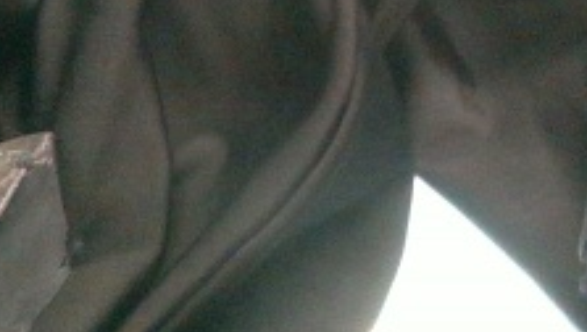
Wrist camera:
the crumpled black cloth garment located at column 259, row 69 distance to camera (cm):
10.0
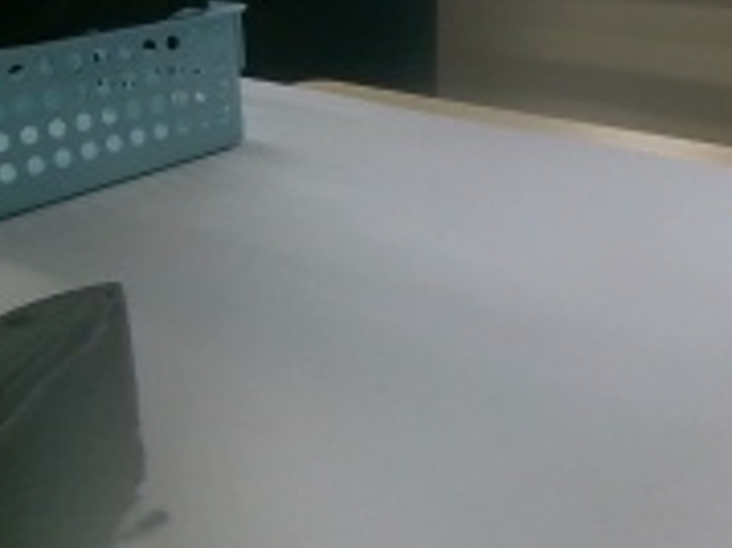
point column 664, row 357 distance to camera (cm):
29.8
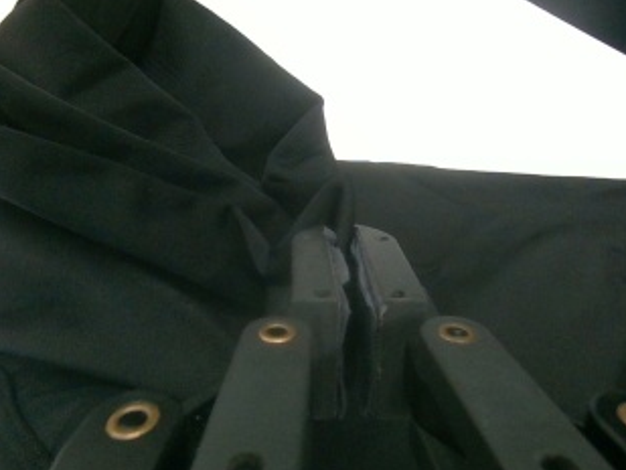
point column 436, row 29 distance to camera (cm):
33.5
